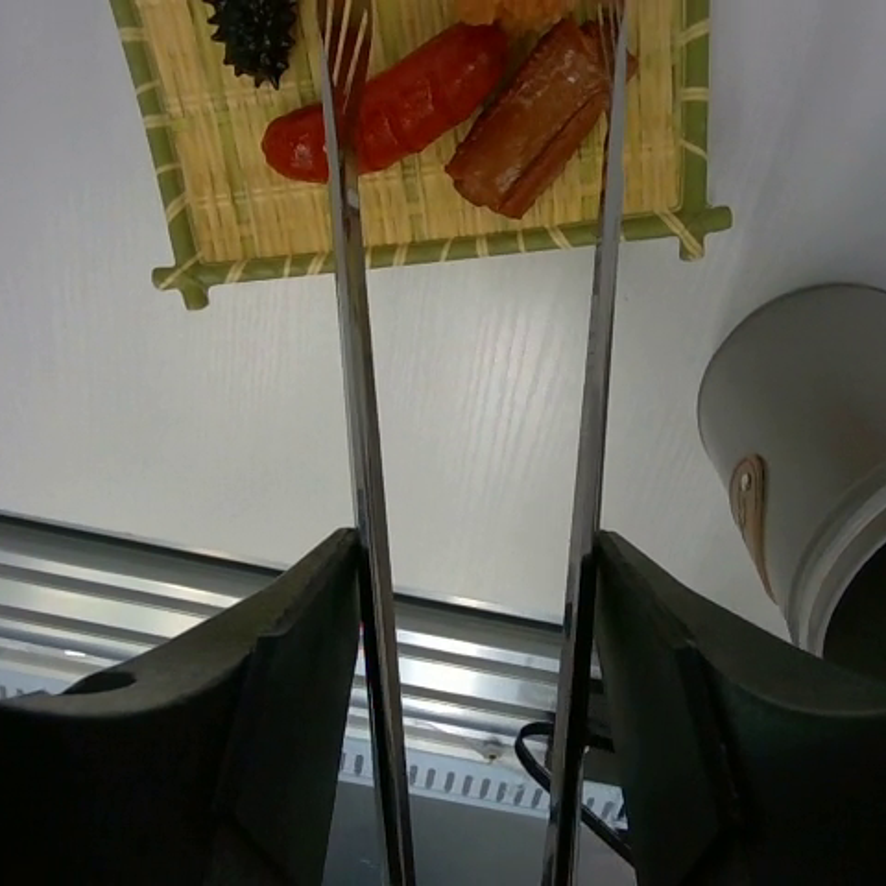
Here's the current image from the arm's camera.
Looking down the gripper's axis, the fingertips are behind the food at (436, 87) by 17 cm.
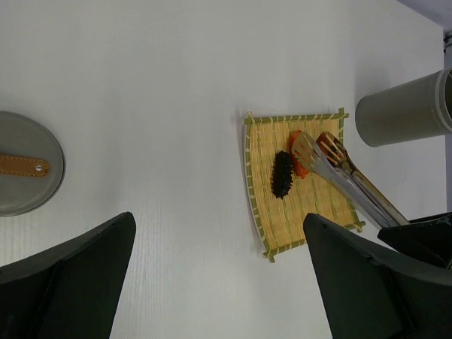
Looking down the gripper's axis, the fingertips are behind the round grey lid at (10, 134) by 15 cm.
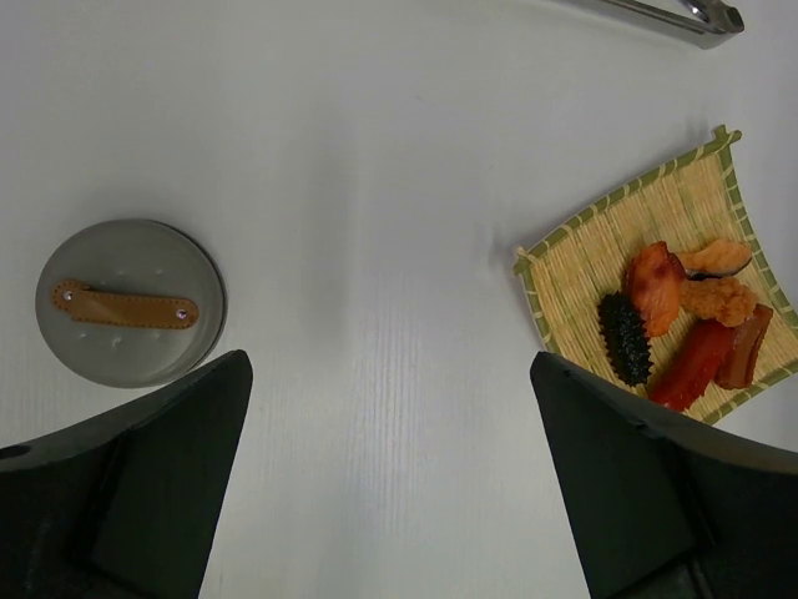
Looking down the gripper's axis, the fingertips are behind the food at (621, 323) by 14 cm.
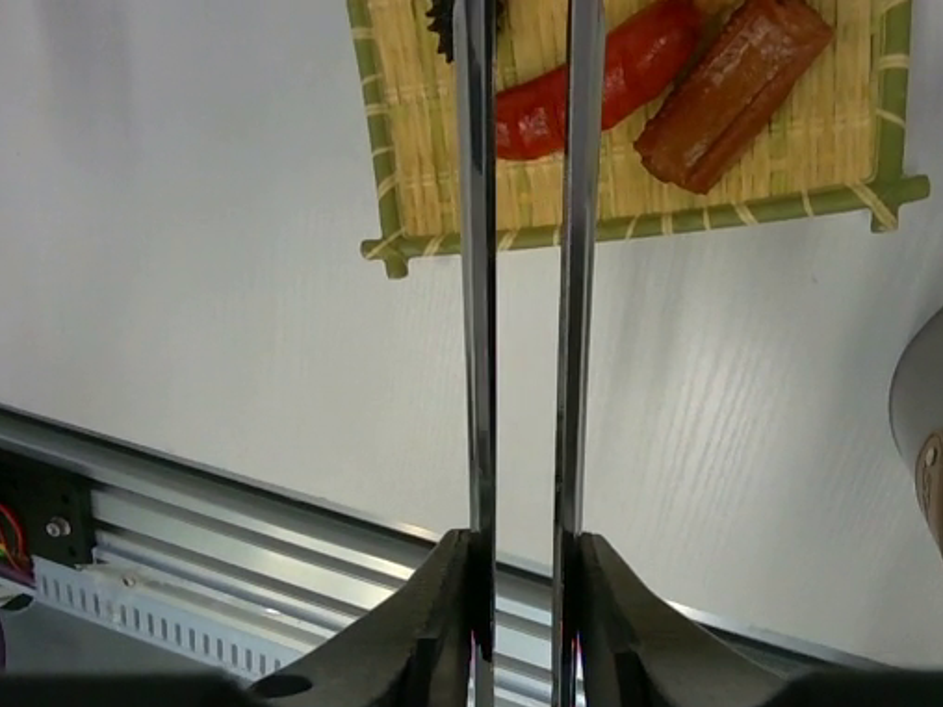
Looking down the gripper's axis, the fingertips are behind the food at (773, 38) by 19 cm.
